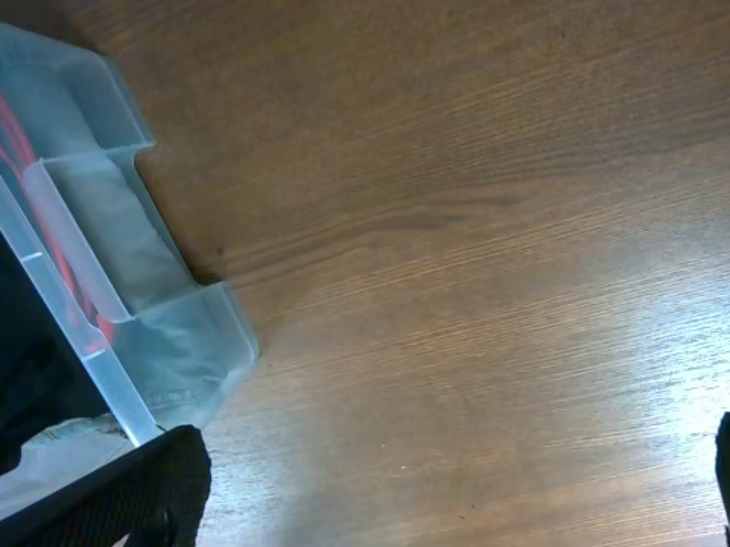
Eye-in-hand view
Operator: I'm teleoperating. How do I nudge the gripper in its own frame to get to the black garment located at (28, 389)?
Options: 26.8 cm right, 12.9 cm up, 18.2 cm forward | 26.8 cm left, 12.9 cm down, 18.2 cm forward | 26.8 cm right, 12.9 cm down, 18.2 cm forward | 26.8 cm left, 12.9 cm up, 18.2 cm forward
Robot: 26.8 cm left, 12.9 cm down, 18.2 cm forward
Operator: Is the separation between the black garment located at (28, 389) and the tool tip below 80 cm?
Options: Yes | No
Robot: Yes
